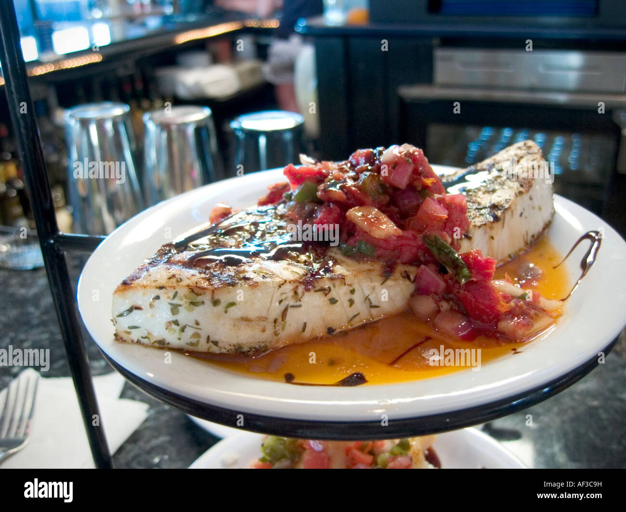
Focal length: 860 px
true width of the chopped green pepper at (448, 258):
0.8 cm
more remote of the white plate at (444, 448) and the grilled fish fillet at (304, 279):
the white plate
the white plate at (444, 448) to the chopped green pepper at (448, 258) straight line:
10.1 cm
